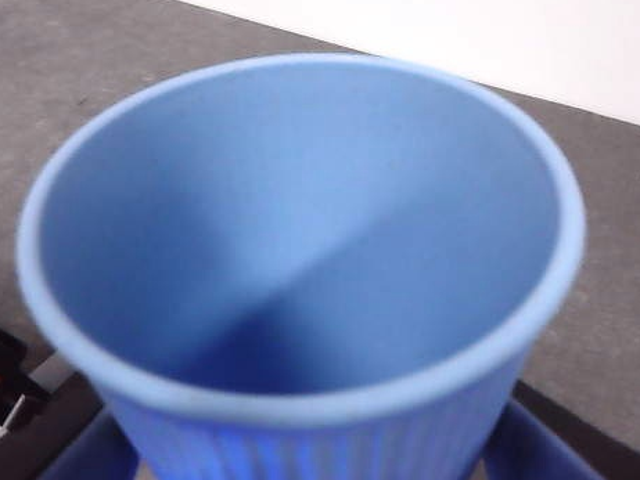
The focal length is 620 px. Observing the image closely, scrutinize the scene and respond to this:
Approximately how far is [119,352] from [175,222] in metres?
0.026

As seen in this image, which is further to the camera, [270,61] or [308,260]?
[308,260]

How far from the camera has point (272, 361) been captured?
147 mm

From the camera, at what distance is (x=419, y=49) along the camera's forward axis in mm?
769

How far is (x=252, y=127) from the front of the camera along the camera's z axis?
0.379ft

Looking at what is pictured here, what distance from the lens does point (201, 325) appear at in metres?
0.130

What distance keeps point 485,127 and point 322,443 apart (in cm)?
5.8

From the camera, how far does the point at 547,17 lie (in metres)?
0.681

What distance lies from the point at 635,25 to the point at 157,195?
67.5 centimetres

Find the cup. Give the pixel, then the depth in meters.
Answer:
[316,343], 0.146 meters

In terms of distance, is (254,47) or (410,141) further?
(254,47)

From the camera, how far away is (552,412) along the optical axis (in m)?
0.106

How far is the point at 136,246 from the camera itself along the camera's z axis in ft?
0.352

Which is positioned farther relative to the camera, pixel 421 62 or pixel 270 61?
pixel 421 62

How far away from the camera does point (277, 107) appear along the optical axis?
0.376 ft

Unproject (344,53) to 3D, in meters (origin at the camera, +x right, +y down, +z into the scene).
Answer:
(0.031, -0.238, 0.803)

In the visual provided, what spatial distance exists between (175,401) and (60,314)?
0.061 ft

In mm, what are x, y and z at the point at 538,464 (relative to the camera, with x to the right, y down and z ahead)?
(34, 35, 98)
